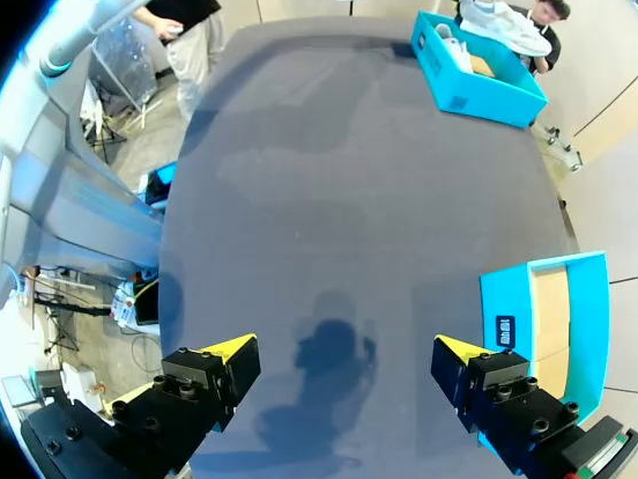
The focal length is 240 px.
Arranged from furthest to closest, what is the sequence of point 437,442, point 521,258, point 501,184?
point 501,184 > point 521,258 > point 437,442

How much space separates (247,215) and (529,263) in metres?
0.484

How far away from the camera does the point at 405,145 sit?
46.7cm

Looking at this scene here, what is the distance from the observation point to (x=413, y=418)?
0.329m

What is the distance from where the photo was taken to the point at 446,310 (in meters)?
0.377

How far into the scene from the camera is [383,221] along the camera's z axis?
427mm

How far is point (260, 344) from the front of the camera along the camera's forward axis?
38.7 centimetres

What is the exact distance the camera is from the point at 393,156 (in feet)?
1.511

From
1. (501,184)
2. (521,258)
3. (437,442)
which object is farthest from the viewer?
(501,184)

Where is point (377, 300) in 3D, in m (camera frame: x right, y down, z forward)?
(0.097, 0.102, 0.392)

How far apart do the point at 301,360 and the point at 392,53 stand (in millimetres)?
836

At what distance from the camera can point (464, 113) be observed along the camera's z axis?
480mm

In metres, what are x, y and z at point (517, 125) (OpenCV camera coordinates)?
(0.550, -0.342, 0.466)

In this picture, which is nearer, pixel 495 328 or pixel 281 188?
pixel 495 328

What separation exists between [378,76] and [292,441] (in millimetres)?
853

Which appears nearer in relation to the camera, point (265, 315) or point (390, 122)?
point (265, 315)

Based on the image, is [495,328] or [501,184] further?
[501,184]

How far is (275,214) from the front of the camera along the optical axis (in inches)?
17.51

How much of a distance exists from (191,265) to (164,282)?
0.259ft

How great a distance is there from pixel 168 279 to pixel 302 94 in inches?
20.34

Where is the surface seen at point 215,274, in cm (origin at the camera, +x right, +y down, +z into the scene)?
(-19.5, 6.3, 42.4)

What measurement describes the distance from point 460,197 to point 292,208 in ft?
1.097

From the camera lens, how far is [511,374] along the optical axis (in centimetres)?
5.5
